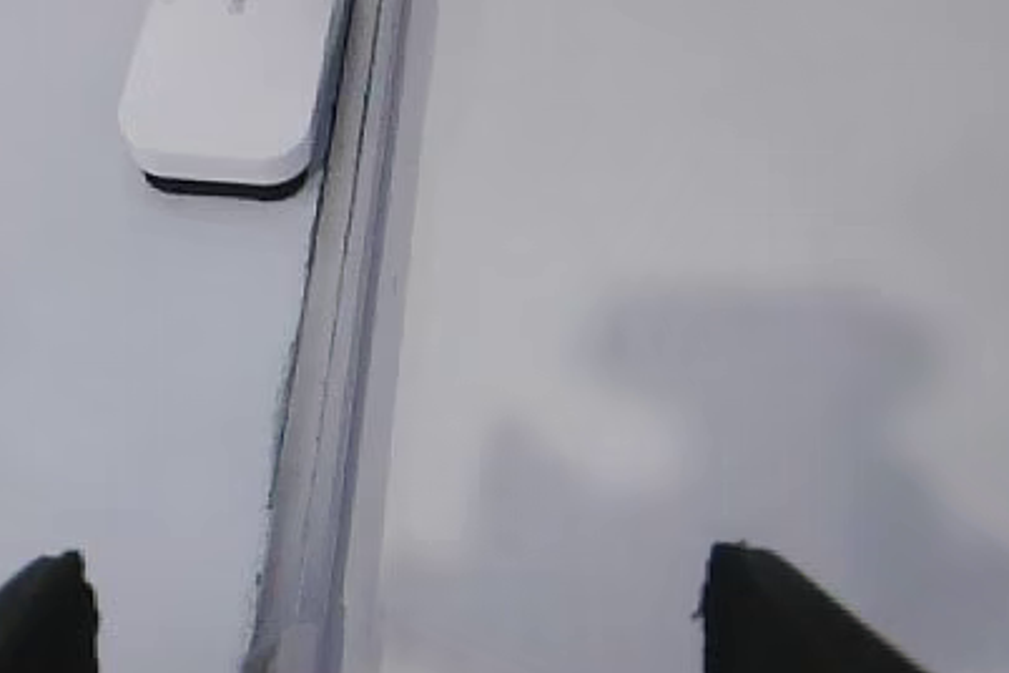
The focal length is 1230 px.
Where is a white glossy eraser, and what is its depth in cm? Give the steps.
Position in the image: (234, 64)
Endpoints: (143, 24), (336, 59)
Apparent size = sqrt((336 - 143)^2 + (59 - 24)^2) = 196 px
Real size ≈ 6.5 cm
Depth = focal length * real size / apparent size = 1230 * 6.5 / 196 = 40.8 cm
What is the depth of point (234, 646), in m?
0.312
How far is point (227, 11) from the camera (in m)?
0.408
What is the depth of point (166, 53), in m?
0.398
